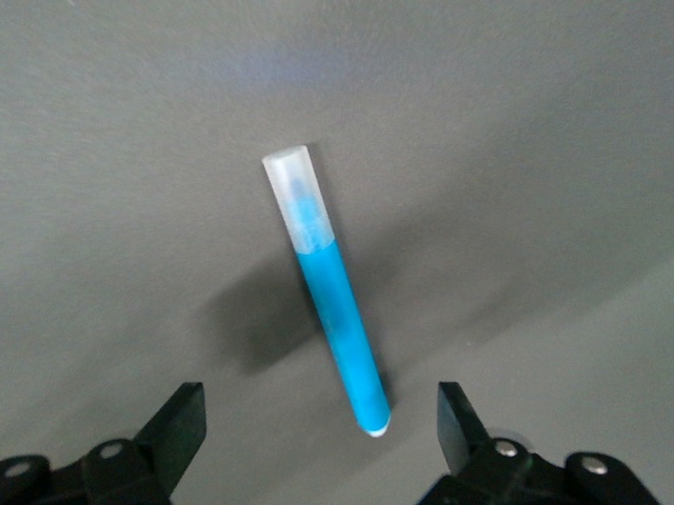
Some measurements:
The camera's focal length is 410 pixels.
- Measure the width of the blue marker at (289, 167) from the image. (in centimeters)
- Best guess: 1.5 cm.
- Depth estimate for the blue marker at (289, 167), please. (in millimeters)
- 142 mm or so.
